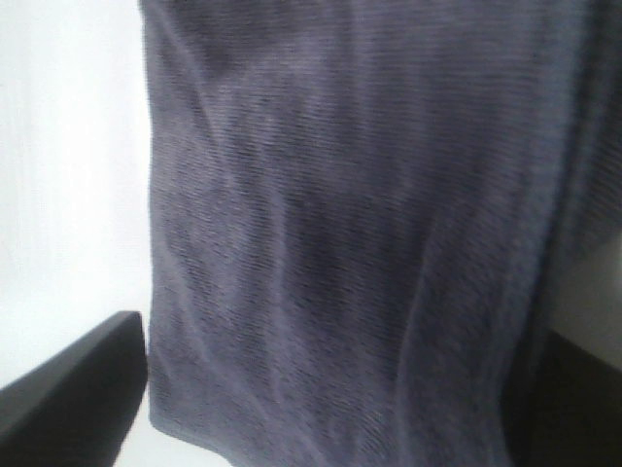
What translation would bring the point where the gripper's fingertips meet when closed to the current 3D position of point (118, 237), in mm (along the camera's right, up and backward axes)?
(-69, 24, -53)

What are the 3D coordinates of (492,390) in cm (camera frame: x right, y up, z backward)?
(3.3, -3.2, -9.0)

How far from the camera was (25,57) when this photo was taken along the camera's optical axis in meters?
0.19

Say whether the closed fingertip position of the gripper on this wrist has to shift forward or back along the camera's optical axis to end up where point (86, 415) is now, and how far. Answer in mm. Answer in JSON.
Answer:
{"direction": "back", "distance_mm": 29}

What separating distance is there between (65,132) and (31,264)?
73 mm

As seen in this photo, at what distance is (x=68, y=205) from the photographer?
190 mm

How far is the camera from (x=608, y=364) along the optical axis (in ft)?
0.29

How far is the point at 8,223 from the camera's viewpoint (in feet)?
0.73

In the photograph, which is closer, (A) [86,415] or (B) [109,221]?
(A) [86,415]

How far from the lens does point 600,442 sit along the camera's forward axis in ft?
0.26

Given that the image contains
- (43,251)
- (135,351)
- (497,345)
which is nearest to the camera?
(497,345)

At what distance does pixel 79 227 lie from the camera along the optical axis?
0.19m

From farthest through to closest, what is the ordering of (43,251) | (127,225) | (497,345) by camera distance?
(43,251)
(127,225)
(497,345)

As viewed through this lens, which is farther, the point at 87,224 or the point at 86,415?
the point at 87,224

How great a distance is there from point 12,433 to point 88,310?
0.441 ft

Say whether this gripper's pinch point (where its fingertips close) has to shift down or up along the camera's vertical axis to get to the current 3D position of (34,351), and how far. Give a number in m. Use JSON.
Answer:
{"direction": "down", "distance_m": 0.033}

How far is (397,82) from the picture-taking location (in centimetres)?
9.1

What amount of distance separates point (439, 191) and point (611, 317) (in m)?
0.04

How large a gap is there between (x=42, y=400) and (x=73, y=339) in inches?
5.68

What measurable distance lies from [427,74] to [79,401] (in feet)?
0.28

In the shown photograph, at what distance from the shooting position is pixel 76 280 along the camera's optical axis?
19.7 centimetres

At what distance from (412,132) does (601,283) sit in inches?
1.67

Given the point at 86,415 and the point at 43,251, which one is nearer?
the point at 86,415

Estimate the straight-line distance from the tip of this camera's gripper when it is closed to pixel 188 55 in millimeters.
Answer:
82

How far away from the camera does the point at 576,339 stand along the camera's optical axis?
9.1 centimetres

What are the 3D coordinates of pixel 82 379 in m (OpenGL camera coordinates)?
(-0.042, -0.030, -0.090)

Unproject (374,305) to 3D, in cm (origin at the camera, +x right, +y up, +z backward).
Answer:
(1.4, -1.9, -10.5)
